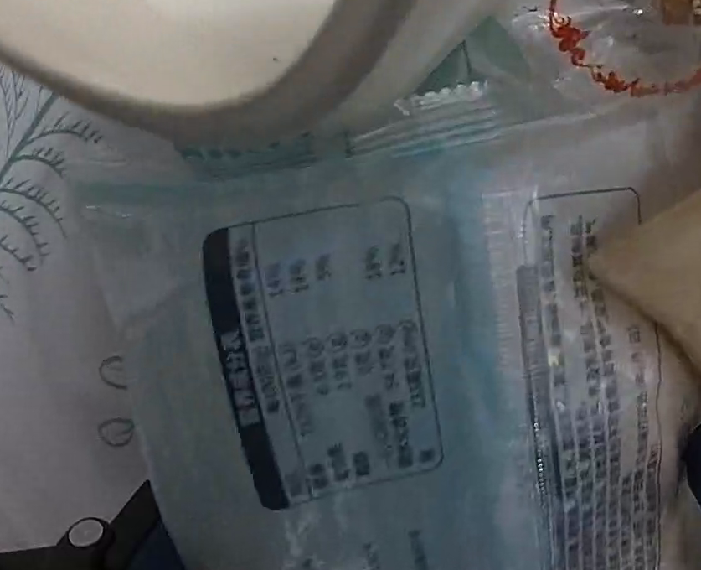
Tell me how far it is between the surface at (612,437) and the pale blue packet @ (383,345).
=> about 5.1 cm
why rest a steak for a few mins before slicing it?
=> Resting helps the meat hold on to its juices, so less runs out when you cut it.
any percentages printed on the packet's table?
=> Yes, several
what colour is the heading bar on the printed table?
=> Black or very dark
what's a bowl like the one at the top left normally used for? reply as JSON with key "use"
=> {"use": "holding food or liquid"}
